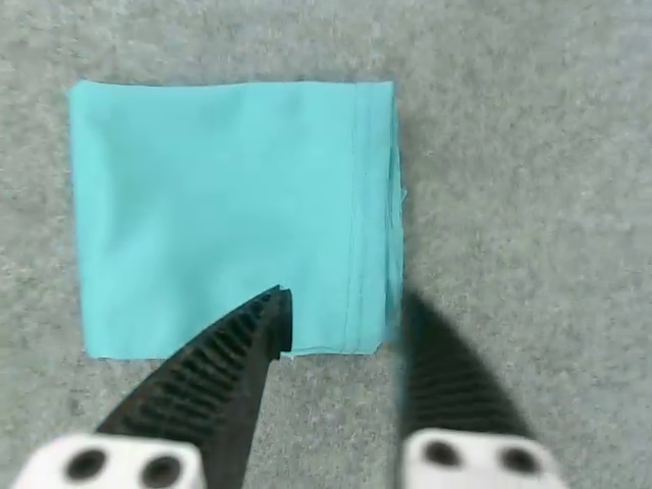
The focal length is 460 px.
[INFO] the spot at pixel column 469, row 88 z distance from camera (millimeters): 275
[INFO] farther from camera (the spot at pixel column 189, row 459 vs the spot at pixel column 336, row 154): spot at pixel column 336, row 154
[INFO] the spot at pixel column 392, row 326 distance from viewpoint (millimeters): 242
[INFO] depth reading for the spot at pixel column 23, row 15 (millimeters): 241
